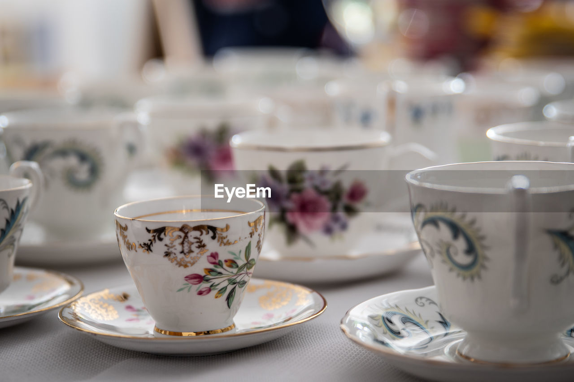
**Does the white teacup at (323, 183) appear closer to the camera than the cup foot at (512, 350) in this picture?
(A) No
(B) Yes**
A

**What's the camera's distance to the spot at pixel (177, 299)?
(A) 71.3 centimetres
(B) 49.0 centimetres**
B

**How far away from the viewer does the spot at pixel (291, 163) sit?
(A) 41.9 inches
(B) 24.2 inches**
B

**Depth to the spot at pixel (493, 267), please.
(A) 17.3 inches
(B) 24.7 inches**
A

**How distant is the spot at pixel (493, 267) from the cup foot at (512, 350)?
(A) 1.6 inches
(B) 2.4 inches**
A

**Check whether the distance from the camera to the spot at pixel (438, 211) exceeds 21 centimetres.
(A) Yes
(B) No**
A

